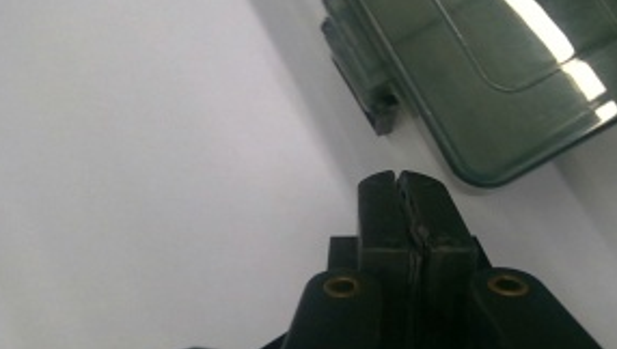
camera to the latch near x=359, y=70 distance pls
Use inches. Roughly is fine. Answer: 4 inches.
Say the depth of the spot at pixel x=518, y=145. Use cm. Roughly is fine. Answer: 8 centimeters.
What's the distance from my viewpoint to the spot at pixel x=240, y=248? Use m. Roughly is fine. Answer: 0.14 meters.
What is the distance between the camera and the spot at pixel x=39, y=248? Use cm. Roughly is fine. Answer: 15 centimeters.
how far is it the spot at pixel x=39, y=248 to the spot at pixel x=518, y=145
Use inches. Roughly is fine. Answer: 6 inches.
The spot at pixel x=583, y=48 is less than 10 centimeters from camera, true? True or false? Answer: True.
